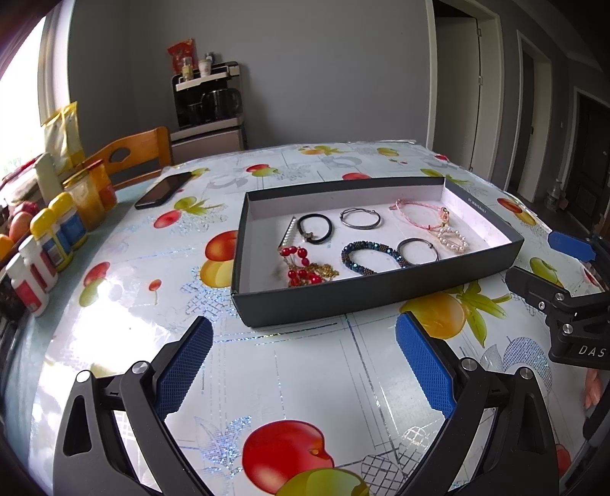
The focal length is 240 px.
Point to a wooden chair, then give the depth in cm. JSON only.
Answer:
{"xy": [134, 155], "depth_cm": 57.3}

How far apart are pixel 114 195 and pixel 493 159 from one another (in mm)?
2685

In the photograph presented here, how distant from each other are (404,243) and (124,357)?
303mm

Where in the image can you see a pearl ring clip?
(452, 239)

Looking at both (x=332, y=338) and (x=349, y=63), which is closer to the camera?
(x=332, y=338)

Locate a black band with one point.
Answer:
[315, 228]

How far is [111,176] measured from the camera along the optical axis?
22.74 inches

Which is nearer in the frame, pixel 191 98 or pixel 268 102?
pixel 191 98

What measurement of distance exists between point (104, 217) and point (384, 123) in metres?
1.599

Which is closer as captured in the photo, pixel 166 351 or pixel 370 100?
pixel 166 351

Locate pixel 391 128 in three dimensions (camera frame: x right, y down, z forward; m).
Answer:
(0.596, -0.857, 1.380)

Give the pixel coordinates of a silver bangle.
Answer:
(360, 218)

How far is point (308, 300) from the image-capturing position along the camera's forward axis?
0.162 m

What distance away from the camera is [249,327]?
0.579ft

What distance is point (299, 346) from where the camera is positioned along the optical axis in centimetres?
16.2

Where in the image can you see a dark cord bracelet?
[418,251]

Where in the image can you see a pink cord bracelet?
[419,214]

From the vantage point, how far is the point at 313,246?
0.249m

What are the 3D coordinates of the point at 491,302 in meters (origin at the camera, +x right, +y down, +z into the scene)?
(0.179, 0.048, 0.169)

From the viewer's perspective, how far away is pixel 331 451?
10.0 centimetres

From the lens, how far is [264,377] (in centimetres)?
14.3

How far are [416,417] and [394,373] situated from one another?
0.121ft

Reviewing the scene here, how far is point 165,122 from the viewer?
1091 millimetres
